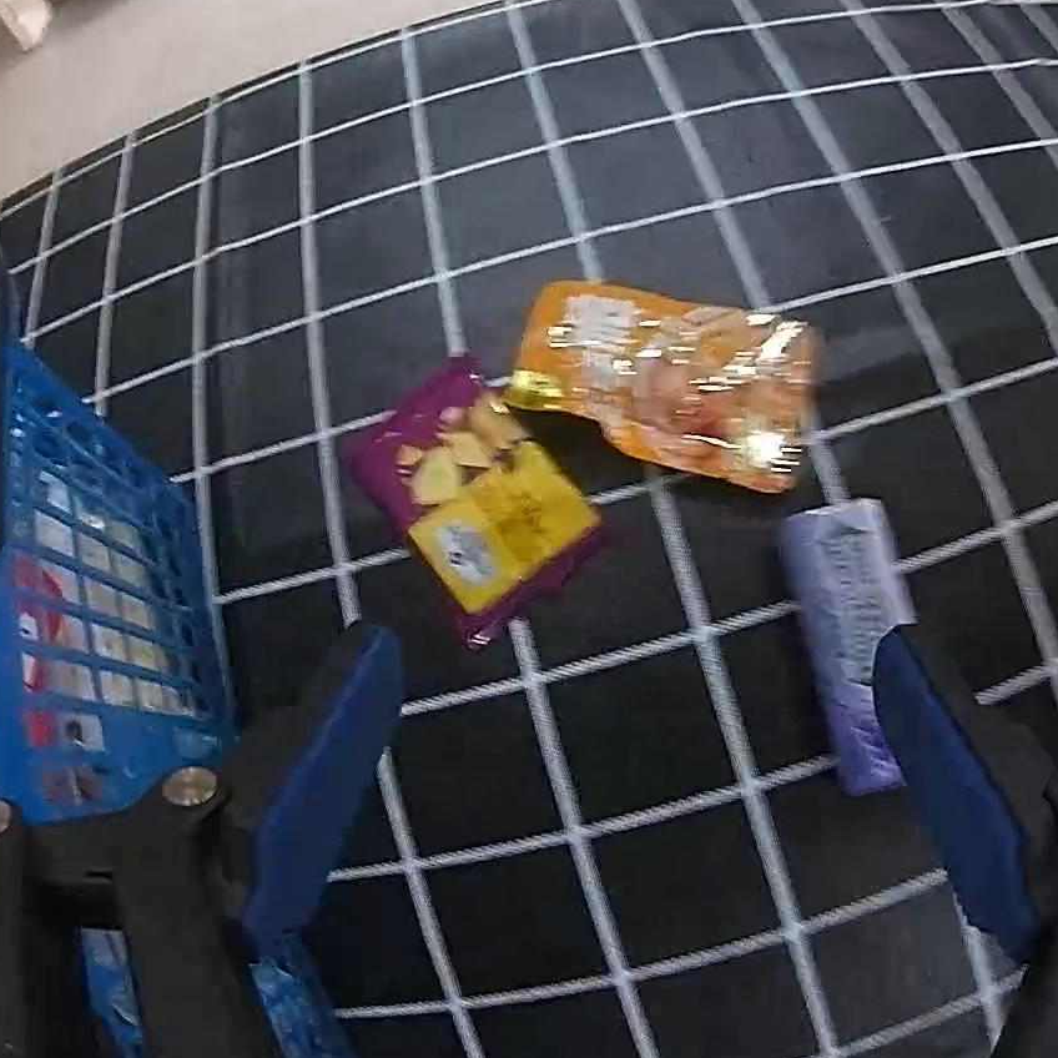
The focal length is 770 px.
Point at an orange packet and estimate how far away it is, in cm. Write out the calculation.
Pixel: (686, 384)
Edges: (521, 340), (806, 412)
Span in pixels = √((806 - 521)² + (412 - 340)²) = 294 px
Real span ≈ 9.3 cm
Depth = focal length · real span / span in pixels = 770 · 9.3 / 294 = 24.4 cm
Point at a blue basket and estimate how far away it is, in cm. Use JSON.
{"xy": [84, 671], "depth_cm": 13.2}
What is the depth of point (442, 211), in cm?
27.2
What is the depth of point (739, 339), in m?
0.244
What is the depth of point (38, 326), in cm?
26.7
